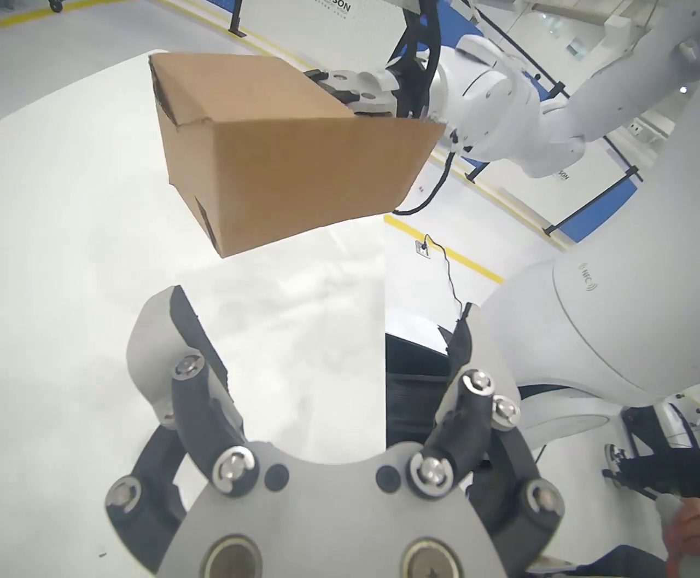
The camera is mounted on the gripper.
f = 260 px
The carton @ 272,159 is how far from the camera? 12.9 cm
Which object, the surface at 567,406 or the surface at 219,404, has more distance to the camera? The surface at 567,406
Which is nearer to us in this shot, the surface at 451,19 or the surface at 531,390? The surface at 531,390
which is deeper the surface at 149,483 or the surface at 520,259 The surface at 520,259
